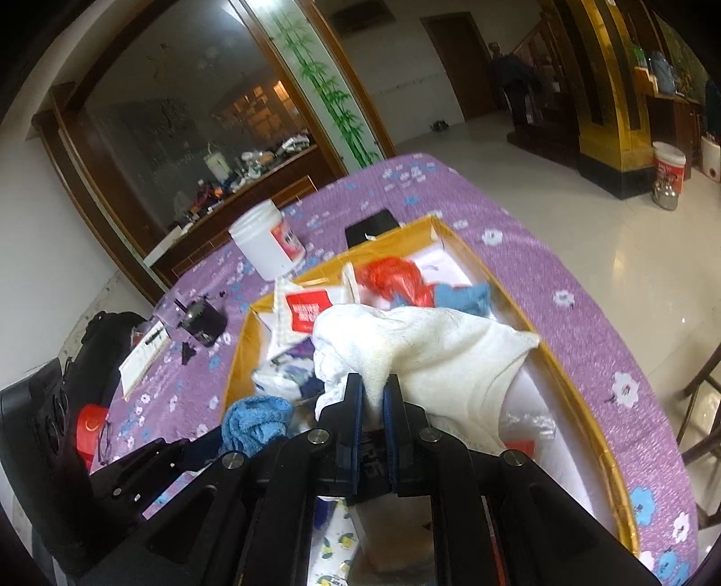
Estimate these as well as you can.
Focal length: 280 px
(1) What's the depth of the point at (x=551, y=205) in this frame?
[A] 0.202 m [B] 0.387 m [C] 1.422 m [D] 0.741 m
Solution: C
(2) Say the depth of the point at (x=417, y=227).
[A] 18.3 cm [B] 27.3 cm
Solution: B
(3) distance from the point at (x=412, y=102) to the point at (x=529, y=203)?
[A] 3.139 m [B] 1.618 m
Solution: A
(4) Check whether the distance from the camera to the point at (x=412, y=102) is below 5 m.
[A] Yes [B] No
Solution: A
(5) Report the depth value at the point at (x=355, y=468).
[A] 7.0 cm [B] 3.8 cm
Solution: A
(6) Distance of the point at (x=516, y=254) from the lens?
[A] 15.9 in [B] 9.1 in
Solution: B
